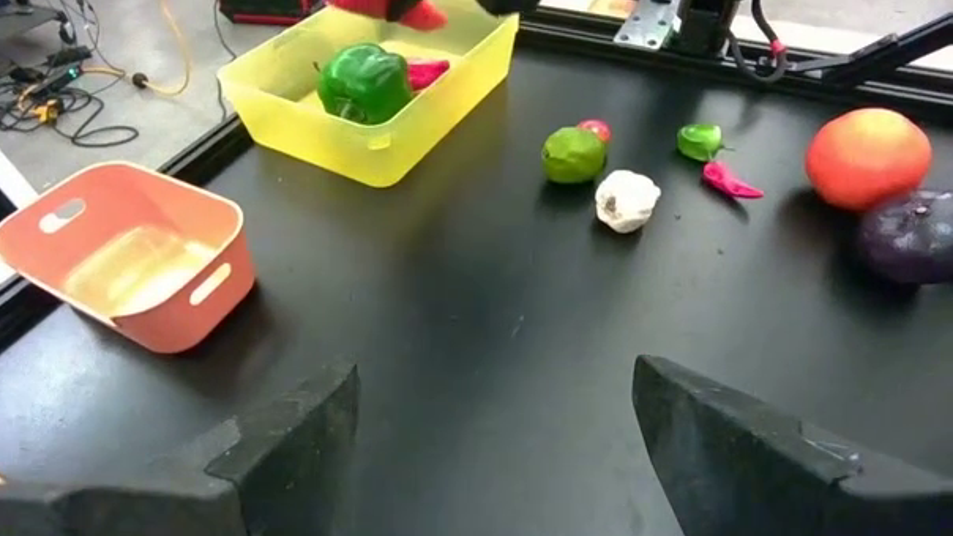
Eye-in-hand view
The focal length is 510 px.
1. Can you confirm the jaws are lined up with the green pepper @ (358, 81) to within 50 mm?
No
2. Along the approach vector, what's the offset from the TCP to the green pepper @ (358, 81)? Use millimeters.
372
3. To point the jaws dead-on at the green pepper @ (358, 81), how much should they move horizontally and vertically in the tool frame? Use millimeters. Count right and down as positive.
-91, -72
